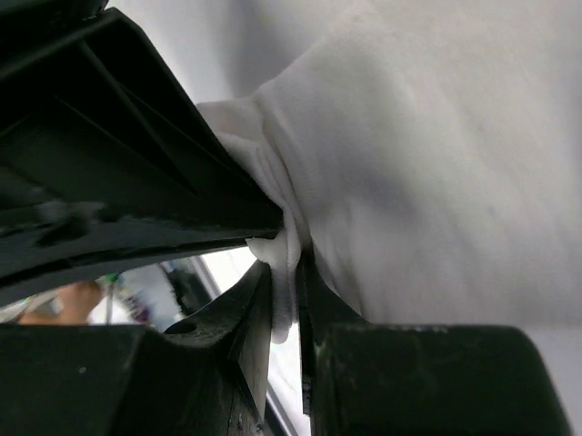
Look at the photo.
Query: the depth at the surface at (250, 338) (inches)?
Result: 3.2in
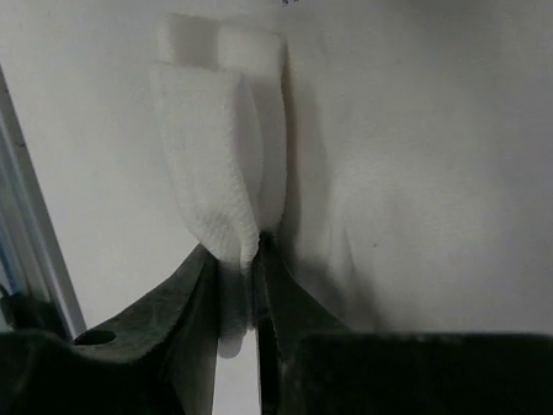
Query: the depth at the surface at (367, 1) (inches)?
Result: 4.3in
